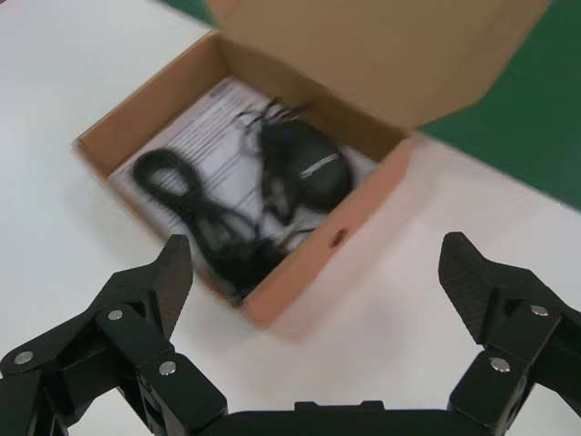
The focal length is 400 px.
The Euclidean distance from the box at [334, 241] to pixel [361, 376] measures 10 cm.
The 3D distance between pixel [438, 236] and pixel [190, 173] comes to 23 cm.
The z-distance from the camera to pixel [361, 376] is 29 cm.
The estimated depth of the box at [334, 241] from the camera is 31 cm.
